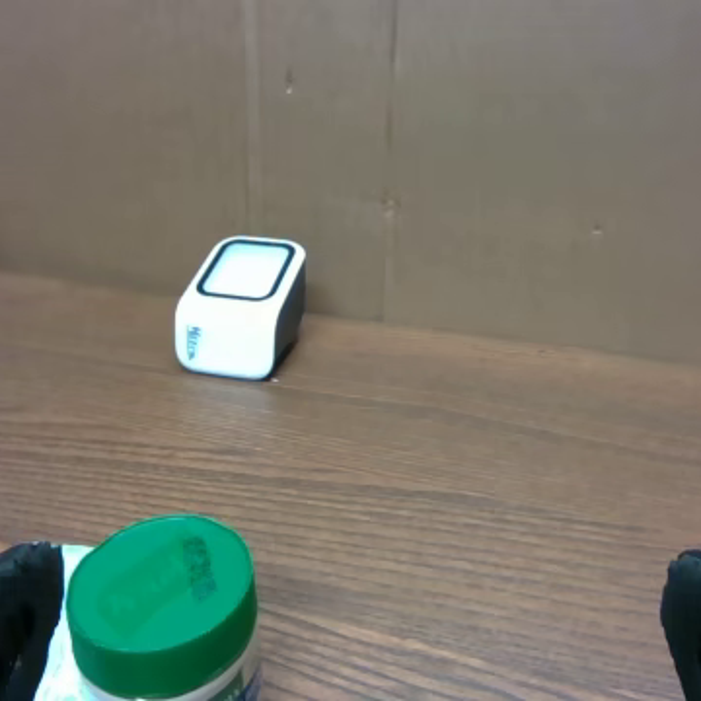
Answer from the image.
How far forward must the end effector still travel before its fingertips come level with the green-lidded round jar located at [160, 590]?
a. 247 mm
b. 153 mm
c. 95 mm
c
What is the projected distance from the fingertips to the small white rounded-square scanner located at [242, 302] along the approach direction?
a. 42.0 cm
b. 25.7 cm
a
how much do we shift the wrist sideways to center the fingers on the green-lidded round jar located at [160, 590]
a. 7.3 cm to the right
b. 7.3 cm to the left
b
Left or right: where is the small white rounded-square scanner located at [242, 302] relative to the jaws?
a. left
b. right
a
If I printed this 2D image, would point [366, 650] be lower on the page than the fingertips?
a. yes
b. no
a
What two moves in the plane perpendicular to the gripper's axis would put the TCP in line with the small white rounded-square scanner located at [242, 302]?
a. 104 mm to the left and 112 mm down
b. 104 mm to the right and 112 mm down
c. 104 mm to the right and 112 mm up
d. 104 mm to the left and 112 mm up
a
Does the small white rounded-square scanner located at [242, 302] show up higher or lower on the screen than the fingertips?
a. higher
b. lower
a
